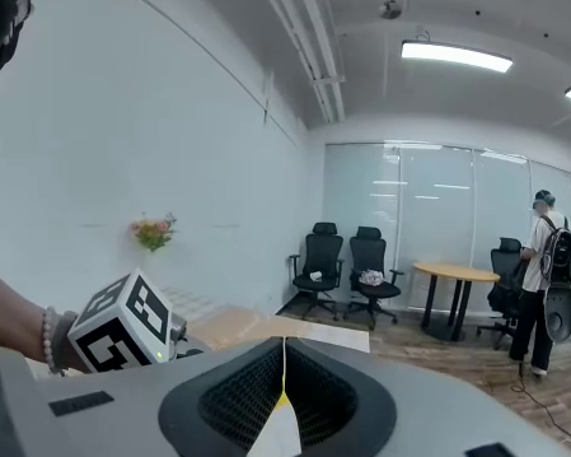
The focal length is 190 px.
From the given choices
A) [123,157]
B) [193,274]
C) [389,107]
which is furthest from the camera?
[389,107]

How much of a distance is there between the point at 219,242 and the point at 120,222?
0.630 meters

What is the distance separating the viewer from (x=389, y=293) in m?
1.863

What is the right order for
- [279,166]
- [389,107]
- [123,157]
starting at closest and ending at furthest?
[123,157]
[279,166]
[389,107]

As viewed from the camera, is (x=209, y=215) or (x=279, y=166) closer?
(x=209, y=215)

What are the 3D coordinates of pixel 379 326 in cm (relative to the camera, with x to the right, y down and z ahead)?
(108.6, 112.2, 191.0)

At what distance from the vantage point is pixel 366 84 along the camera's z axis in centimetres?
242.6

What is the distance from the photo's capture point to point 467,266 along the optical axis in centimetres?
198.5

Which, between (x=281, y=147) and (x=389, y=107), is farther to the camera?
(x=389, y=107)

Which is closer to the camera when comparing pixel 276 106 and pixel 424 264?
pixel 276 106

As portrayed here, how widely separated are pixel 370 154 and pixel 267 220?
180.8 centimetres

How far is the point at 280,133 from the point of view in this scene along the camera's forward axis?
77.37 inches

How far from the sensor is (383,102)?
2374 mm

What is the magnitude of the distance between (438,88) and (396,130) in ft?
3.370

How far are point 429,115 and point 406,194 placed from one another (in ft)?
4.092

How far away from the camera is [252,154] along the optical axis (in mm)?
1521

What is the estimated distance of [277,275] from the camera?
2.064 meters

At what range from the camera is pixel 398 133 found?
2.331m

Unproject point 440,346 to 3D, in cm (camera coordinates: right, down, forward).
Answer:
(156.2, 116.9, 139.2)

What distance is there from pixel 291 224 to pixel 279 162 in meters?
0.774

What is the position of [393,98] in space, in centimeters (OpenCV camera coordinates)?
(155.5, -192.7, 231.2)

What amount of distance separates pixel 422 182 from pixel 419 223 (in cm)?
55.8

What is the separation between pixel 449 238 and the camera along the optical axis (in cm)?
209.6
